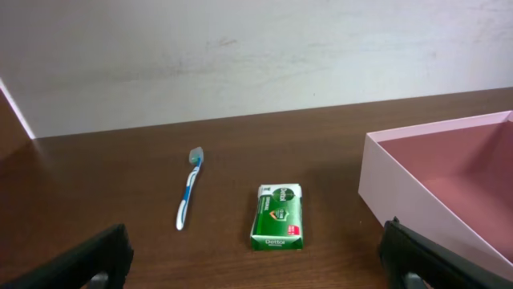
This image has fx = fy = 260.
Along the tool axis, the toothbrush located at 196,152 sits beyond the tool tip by 0.349 metres.
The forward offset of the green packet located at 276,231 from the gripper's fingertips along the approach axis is 0.139 metres.
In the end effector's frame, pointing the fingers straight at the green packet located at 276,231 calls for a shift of 0.021 metres right and 0.134 metres down.
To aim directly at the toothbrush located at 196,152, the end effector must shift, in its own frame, down.
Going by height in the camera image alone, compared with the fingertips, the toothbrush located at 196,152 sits higher.
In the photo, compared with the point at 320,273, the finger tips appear higher.
